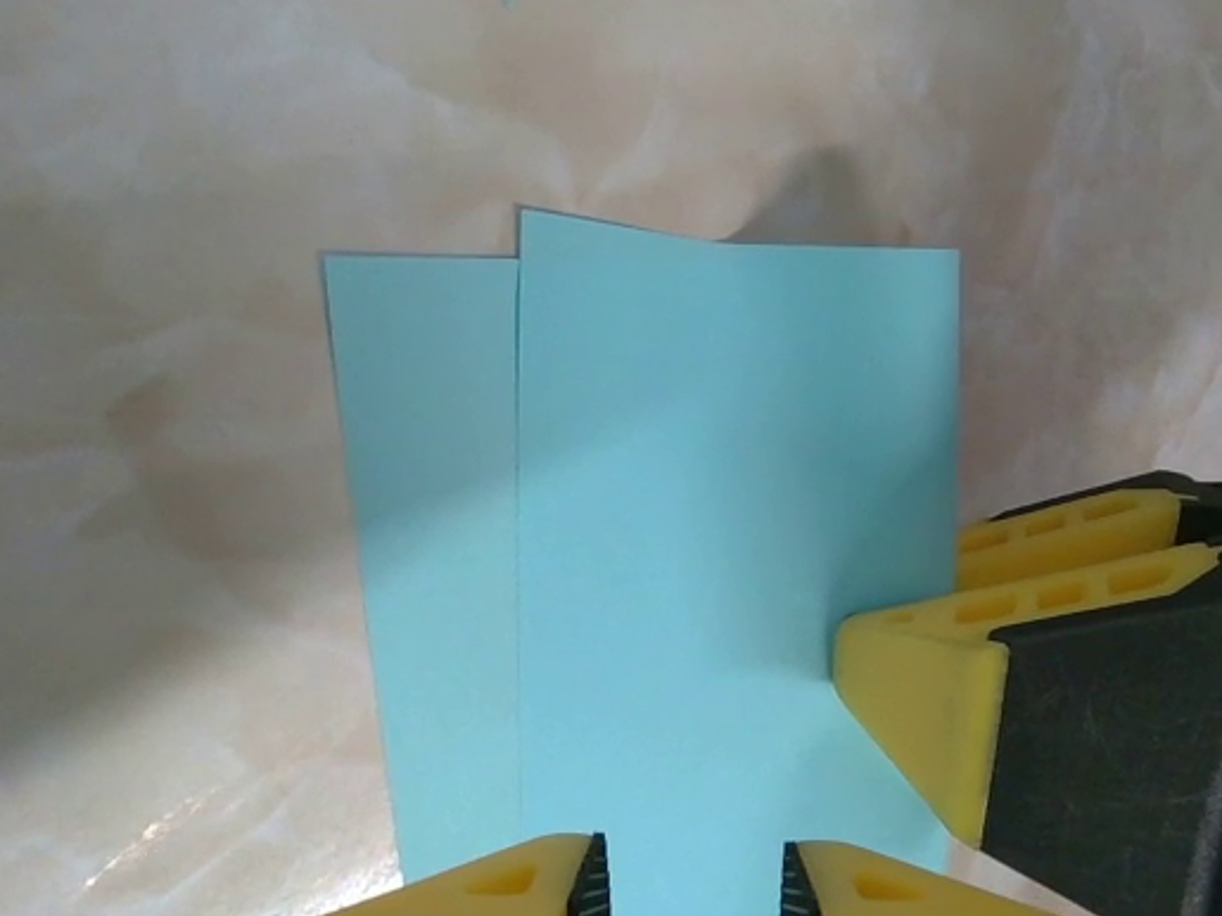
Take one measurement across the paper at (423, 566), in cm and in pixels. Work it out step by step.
Actual span ≈ 2.2 cm
Endpoints: (361, 567), (516, 566)
Span in pixels = √((516 - 361)² + (567 - 566)²) = 155 px
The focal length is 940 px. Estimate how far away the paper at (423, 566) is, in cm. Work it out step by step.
Depth = focal length · actual span / span in pixels = 940 · 2.2 / 155 = 13.3 cm
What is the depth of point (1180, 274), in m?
0.258
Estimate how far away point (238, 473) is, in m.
0.114
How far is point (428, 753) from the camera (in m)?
0.133
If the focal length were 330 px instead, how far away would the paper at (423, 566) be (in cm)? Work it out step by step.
Depth = focal length · actual span / span in pixels = 330 · 2.2 / 155 = 4.7 cm
